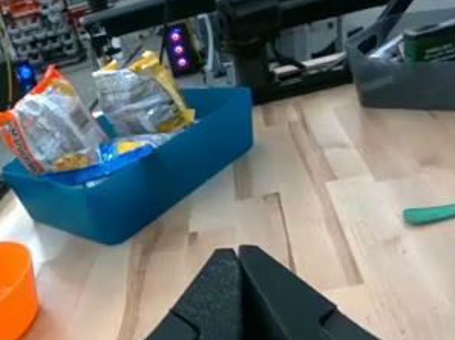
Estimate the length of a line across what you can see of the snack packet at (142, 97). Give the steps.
Physical size: about 9.2 cm
Edge pixels: (108, 118), (171, 81)
Size in pixels = sqrt((171 - 108)^2 + (118 - 81)^2) = 73 px
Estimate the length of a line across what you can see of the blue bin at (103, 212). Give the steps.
Physical size: about 27.2 cm
Edge pixels: (30, 216), (252, 125)
Size in pixels = sqrt((252 - 30)^2 + (216 - 125)^2) = 240 px
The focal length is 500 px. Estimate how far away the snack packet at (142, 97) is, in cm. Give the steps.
Distance from the camera = focal length * physical size / size in pixels = 500 * 9.2 / 73 = 63.0 cm
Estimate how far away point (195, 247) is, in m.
0.433
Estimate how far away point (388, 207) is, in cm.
41.1
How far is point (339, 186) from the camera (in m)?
0.464
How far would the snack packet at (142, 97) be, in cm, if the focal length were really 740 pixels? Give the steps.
Distance from the camera = focal length * physical size / size in pixels = 740 * 9.2 / 73 = 93.3 cm
